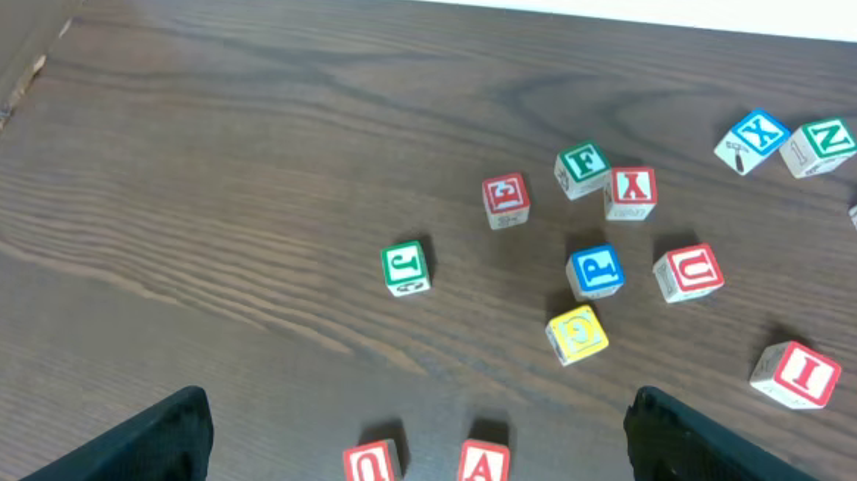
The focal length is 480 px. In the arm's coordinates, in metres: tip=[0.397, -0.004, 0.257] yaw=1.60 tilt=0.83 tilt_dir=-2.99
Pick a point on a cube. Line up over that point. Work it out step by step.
Cube: pixel (820, 144)
Spot straight below the gripper: (459, 427)
Offset right in the image ≈ 0.265 m
Offset up in the image ≈ 0.190 m
Image right, in the arm's axes = (cos(yaw), sin(yaw)) = (cos(1.60), sin(1.60)) = (-0.029, 1.000)
Image up, in the arm's axes = (-sin(yaw), cos(yaw)) = (-1.000, -0.029)
Move = offset right × image right + offset up × image up = 0.265 × (-0.029, 1.000) + 0.190 × (-1.000, -0.029) = (-0.198, 0.259) m
New position = tip + move = (0.397, -0.004) + (-0.198, 0.259) = (0.199, 0.255) m
Distance to move = √((-0.198)² + 0.259²) = 0.326 m
Lined up before the move (within 0.02 m)? 0.326 ≥ 0.02, so no
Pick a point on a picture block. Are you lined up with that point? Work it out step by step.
Picture block: pixel (504, 189)
Spot straight below the gripper: (459, 427)
Offset right in the image ≈ 0.039 m
Offset up in the image ≈ 0.170 m
Image right, in the arm's axes = (cos(yaw), sin(yaw)) = (cos(1.60), sin(1.60)) = (-0.029, 1.000)
Image up, in the arm's axes = (-sin(yaw), cos(yaw)) = (-1.000, -0.029)
Move = offset right × image right + offset up × image up = 0.039 × (-0.029, 1.000) + 0.170 × (-1.000, -0.029) = (-0.171, 0.034) m
New position = tip + move = (0.397, -0.004) + (-0.171, 0.034) = (0.226, 0.030) m
Distance to move = √((-0.171)² + 0.034²) = 0.174 m
Lined up (within 0.02 m)? 0.174 ≥ 0.02, so no
